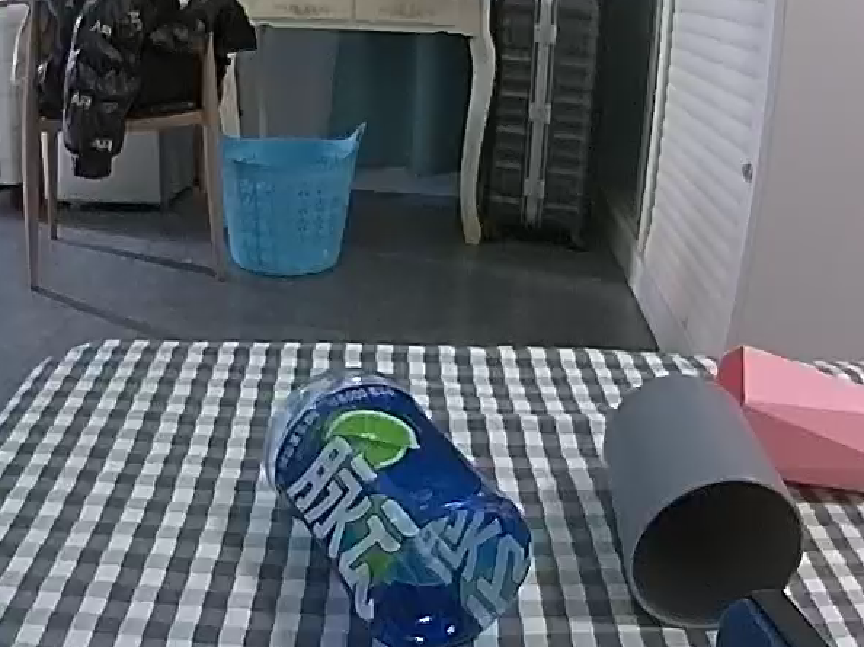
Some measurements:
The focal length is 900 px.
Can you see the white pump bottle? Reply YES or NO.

NO

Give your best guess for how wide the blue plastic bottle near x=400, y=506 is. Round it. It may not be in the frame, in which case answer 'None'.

Approximately 6 centimetres

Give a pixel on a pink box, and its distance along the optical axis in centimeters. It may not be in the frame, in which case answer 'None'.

x=810, y=429, 39 centimetres

